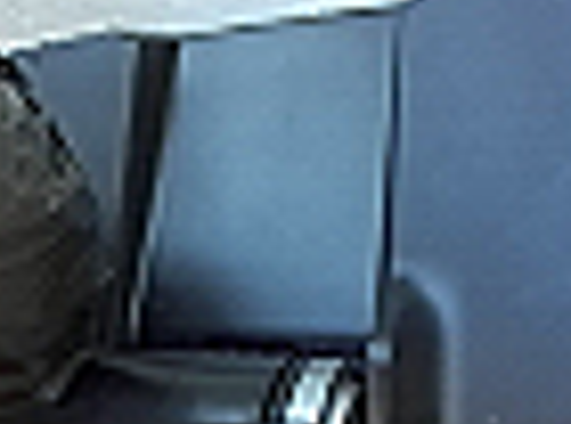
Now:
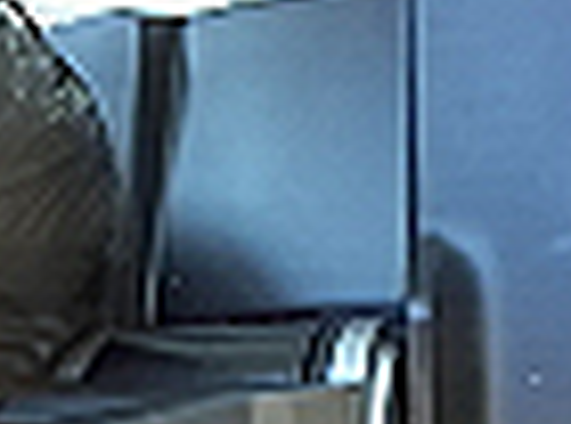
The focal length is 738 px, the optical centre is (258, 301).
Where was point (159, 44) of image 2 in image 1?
[157, 66]
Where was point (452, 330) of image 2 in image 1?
[413, 370]
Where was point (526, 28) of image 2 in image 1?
[504, 79]
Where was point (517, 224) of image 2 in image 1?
[484, 272]
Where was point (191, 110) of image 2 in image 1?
[184, 130]
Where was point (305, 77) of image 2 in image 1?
[295, 106]
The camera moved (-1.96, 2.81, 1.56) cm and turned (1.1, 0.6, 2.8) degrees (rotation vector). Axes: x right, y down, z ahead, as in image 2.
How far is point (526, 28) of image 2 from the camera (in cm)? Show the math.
Same point in image 1: (504, 79)
Lens distortion: small
Without the rotation = (504, 79) rotated by (-1.1, -0.6, -2.8) degrees = (483, 84)
Parallax in y = 84 - 28 = 56 px
Pixels from centre = 84 - 301 = -217 px
Depth = (focal length * move down - pixels from centre * move ahead) / parallax = (738 * 2.81 - (-217) * 1.56) / 56 = (2073.78 - (-338.52)) / 56 = 2412.3 / 56 = 43.1 cm
